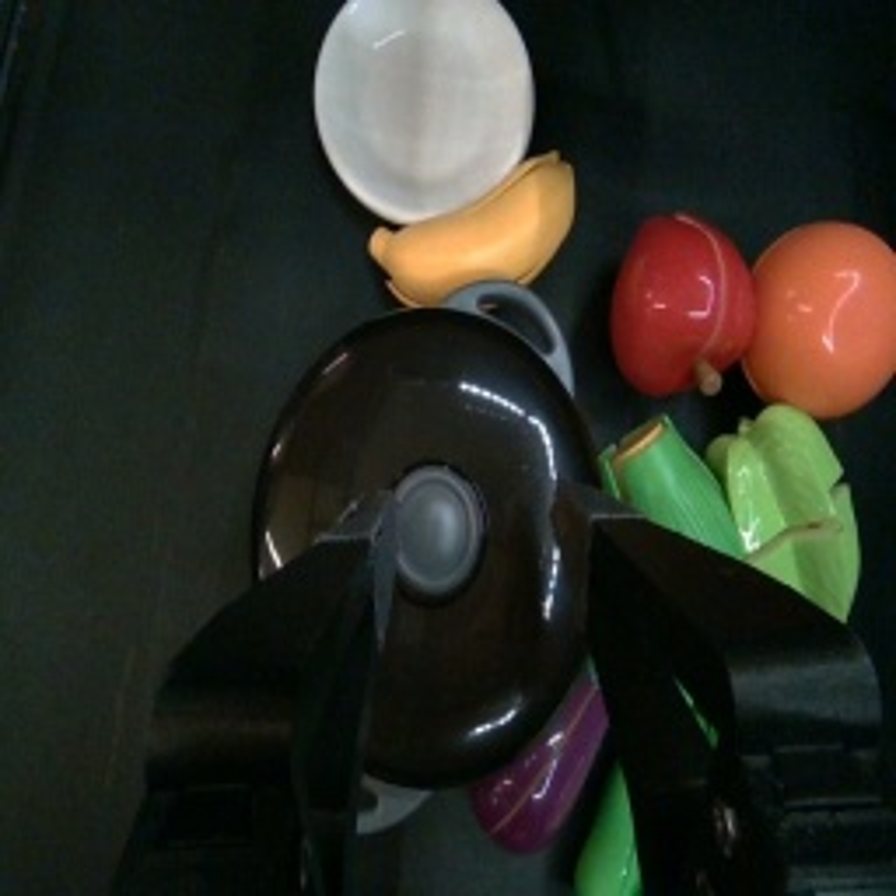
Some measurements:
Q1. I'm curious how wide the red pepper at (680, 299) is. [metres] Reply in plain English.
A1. The red pepper at (680, 299) is roughly 0.053 m across.

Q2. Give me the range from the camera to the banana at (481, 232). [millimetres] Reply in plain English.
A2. The banana at (481, 232) has a depth from the camera of 222 mm.

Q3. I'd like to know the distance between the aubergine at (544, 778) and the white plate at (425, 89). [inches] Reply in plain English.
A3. In the real scene, the aubergine at (544, 778) and the white plate at (425, 89) are separated by 8.8 in, point to point.

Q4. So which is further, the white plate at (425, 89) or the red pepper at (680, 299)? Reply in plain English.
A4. Ranking the white plate at (425, 89) and the red pepper at (680, 299) by depth, the farther comes out as the white plate.

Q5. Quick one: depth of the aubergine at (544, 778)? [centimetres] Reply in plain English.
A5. The depth of the aubergine at (544, 778) is 18.6 cm.

